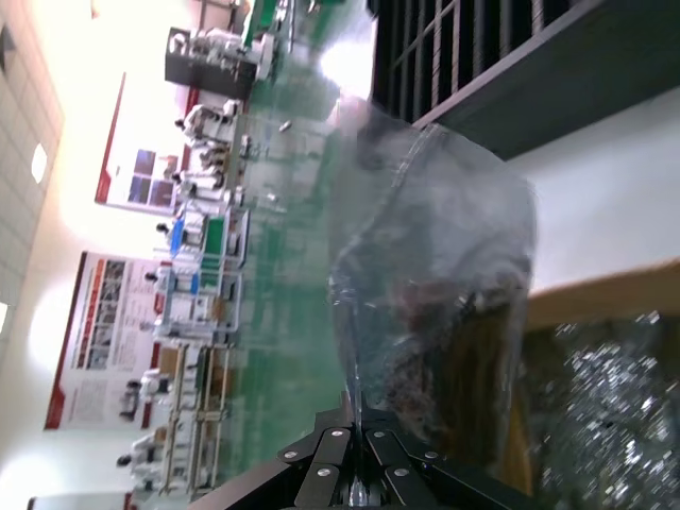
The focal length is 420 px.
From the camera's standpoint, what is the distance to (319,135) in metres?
4.138

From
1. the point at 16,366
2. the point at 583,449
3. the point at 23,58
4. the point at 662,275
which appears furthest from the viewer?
the point at 16,366

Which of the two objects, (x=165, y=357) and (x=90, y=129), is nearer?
(x=165, y=357)

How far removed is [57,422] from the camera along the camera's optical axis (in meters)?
6.421

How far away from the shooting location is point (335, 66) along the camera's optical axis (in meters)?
3.962

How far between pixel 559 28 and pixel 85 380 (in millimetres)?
7942

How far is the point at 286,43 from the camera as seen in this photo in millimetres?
6298

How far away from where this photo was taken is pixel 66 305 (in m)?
6.736

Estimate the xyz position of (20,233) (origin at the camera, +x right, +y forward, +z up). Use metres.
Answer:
(-4.777, 6.223, 0.299)

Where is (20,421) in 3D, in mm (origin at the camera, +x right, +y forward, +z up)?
(-4795, 6247, -2550)

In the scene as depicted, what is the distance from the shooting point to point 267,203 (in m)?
5.961

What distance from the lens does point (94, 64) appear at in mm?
7466

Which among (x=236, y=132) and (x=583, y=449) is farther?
(x=236, y=132)

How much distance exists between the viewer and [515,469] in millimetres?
436

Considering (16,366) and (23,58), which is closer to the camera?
(23,58)

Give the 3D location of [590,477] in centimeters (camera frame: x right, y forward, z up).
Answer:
(22.3, 36.3, -19.8)

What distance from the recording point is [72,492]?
6.337m

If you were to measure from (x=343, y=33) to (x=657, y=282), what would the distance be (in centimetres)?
416.6

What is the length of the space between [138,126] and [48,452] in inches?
218.71

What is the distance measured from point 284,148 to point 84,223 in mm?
4056

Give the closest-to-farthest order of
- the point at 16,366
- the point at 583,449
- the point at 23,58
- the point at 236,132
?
the point at 583,449 < the point at 236,132 < the point at 23,58 < the point at 16,366

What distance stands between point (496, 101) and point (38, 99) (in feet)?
25.354

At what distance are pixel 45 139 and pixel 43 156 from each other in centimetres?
27.4
